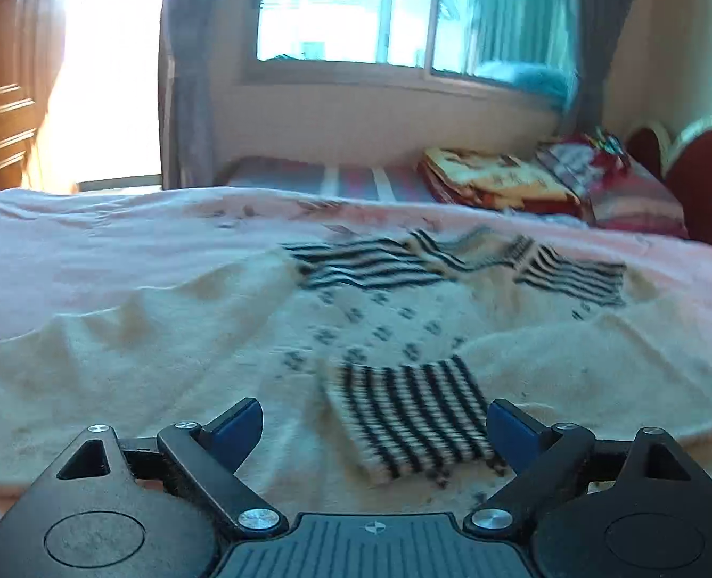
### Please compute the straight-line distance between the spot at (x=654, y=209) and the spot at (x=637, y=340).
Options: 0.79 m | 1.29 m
1.29 m

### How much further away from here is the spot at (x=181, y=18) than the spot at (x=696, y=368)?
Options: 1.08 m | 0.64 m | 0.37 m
1.08 m

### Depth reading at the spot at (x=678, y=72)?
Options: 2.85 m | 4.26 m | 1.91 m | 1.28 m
1.28 m

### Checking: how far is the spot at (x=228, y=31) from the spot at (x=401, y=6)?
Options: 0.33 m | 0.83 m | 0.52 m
0.83 m

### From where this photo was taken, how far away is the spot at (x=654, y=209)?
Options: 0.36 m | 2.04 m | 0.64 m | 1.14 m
1.14 m

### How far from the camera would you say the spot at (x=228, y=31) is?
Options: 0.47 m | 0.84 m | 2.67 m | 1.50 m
1.50 m

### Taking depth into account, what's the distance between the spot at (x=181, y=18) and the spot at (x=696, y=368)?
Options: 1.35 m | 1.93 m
1.93 m

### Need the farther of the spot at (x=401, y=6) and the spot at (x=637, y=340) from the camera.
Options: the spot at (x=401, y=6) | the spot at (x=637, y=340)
the spot at (x=401, y=6)

